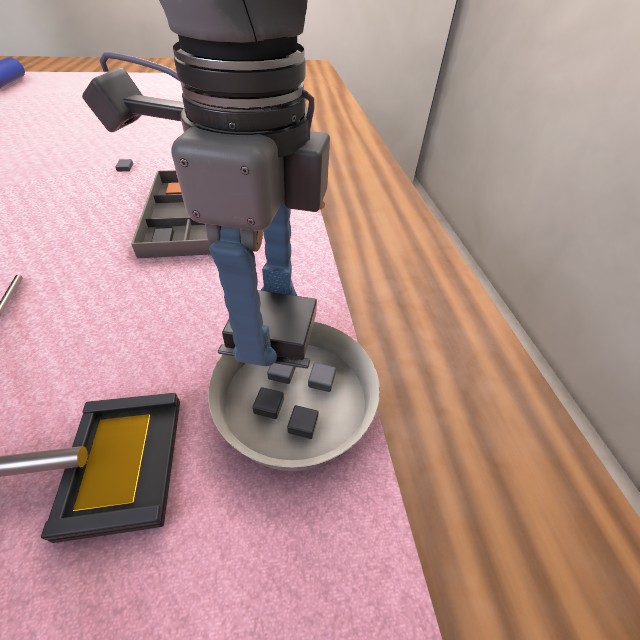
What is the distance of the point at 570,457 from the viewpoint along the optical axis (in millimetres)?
335

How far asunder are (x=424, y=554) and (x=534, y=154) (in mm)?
1474

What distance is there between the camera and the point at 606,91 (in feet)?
3.337

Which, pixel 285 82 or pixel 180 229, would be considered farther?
pixel 180 229

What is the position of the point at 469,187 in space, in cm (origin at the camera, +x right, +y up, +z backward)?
(72.8, 64.5, -173.0)

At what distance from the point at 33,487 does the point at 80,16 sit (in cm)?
199.3

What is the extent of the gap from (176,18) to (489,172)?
1718 millimetres

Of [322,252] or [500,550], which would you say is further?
[322,252]

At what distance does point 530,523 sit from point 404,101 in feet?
6.926

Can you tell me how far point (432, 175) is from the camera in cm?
209.6

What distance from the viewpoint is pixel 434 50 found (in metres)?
1.754

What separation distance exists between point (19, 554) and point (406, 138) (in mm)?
2280

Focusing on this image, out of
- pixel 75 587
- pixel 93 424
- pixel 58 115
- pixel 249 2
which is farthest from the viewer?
pixel 58 115

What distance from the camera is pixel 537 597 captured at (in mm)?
261

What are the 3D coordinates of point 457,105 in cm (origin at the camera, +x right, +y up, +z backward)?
(68.7, 107.1, -177.6)

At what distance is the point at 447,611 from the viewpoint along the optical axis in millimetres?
254

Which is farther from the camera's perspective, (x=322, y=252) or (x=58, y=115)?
(x=58, y=115)

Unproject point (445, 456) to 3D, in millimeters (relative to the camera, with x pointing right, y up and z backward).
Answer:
(117, -127, -331)

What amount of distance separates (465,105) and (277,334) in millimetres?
1904

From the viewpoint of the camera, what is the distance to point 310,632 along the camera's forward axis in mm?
236

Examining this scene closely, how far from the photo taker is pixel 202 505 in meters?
0.285

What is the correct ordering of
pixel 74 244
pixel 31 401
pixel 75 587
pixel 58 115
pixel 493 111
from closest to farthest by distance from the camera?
pixel 75 587
pixel 31 401
pixel 74 244
pixel 58 115
pixel 493 111

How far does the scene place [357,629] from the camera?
9.36 inches
